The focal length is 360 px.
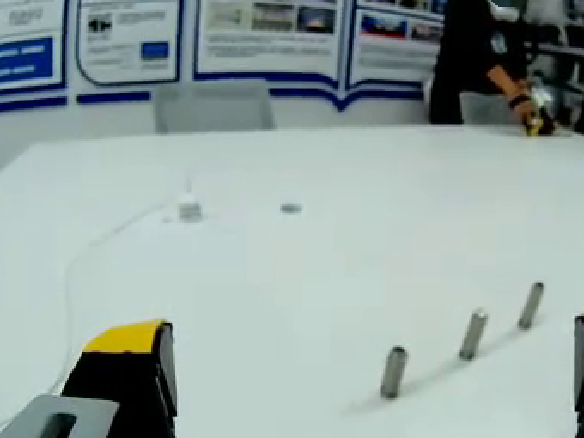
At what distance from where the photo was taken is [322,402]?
283mm

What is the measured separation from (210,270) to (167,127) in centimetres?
75.9

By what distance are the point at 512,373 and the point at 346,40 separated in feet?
7.615

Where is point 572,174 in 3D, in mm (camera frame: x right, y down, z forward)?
(791, -97, 806)

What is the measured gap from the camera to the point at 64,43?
1691 millimetres

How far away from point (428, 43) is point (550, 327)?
2569mm

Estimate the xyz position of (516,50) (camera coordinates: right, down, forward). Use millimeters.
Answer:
(1017, -757, 1306)

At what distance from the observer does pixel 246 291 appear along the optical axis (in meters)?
0.423

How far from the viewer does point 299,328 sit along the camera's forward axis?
0.368 m

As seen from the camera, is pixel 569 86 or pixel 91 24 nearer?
pixel 91 24

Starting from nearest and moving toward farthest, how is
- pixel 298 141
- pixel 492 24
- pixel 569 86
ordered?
pixel 298 141, pixel 492 24, pixel 569 86

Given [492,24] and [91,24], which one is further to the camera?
[91,24]

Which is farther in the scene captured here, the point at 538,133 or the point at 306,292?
the point at 538,133

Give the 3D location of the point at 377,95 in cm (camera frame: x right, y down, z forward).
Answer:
(59.2, -87.3, 241.6)

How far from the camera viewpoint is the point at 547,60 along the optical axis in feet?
7.154

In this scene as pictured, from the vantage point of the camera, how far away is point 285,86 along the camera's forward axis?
221.9cm

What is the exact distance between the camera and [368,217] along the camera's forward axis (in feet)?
1.962

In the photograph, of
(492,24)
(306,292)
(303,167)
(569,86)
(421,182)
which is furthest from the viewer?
(569,86)

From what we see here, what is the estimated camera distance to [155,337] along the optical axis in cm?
10.0

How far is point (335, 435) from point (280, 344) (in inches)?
4.51

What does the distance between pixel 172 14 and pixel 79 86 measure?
0.717 m

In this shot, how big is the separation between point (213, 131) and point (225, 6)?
1.214 metres

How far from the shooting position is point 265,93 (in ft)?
4.067
